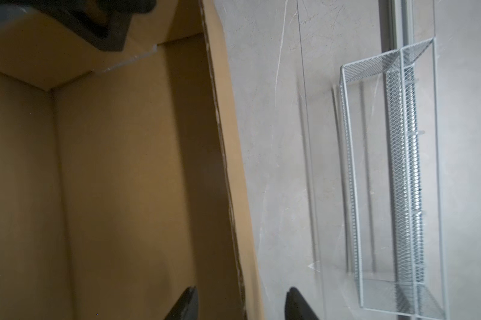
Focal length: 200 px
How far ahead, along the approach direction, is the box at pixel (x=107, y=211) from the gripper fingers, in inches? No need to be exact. Approximately 3 in.
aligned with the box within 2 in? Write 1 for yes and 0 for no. 0
